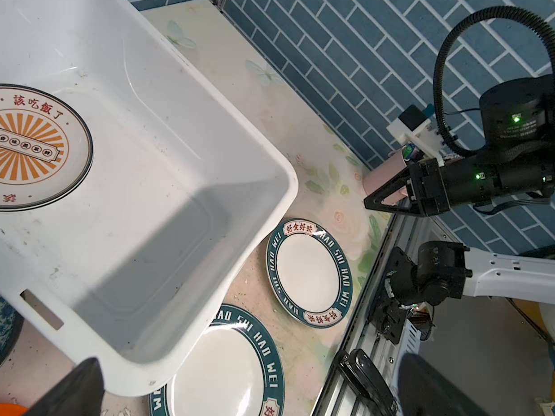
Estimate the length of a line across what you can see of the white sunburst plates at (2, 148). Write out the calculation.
Actual span: about 16.2 cm
Edges: (2, 84), (2, 210)
Span in the image = 210 - 84 = 126 px
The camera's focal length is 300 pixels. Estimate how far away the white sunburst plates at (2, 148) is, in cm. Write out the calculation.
Depth = focal length * actual span / span in the image = 300 * 16.2 / 126 = 38.6 cm
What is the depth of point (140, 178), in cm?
46.6
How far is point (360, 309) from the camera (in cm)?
56.8
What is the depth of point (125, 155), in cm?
47.1
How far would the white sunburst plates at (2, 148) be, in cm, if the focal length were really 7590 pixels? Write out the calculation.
Depth = focal length * actual span / span in the image = 7590 * 16.2 / 126 = 975.9 cm
